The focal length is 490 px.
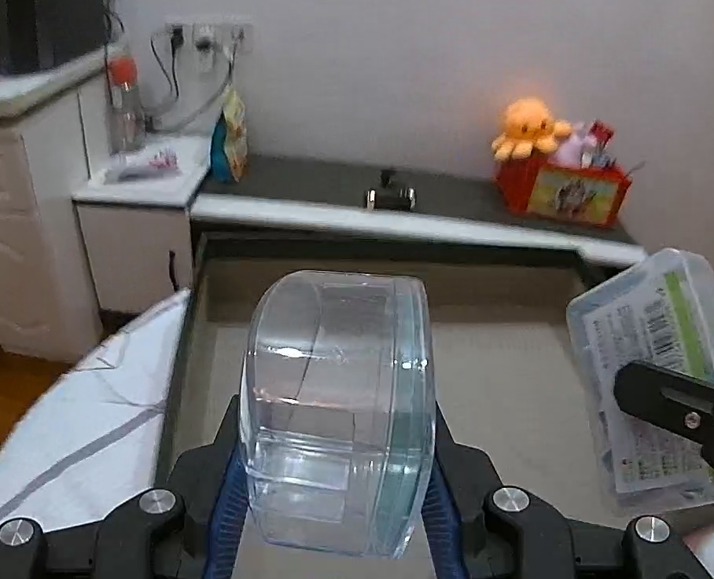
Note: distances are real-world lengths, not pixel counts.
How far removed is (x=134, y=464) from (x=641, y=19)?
154.6 centimetres

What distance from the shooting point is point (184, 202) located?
102.1cm

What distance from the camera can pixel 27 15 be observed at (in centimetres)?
76.2

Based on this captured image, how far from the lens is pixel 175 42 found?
44.29 inches

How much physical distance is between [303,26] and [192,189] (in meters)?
0.525

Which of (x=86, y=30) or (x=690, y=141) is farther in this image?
(x=690, y=141)

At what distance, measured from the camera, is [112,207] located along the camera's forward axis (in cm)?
101.5

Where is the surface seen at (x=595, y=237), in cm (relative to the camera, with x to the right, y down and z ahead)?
(63.9, -13.6, 117.9)

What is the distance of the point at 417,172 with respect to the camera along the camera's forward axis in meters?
1.343

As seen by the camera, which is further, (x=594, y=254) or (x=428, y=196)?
(x=428, y=196)

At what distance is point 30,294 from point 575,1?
1.618 m

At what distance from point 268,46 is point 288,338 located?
4.161 feet

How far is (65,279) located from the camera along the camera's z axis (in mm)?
1019

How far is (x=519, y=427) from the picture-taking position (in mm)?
276

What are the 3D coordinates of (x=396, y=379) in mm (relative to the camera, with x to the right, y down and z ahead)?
(7, 17, 90)

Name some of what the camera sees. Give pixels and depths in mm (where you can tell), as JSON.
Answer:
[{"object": "round clear tub", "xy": [335, 410]}, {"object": "case", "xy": [644, 326], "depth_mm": 152}, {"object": "open box", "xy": [498, 387], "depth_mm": 301}]

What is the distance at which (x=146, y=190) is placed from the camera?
3.400 ft

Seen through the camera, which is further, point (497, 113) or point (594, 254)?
point (497, 113)
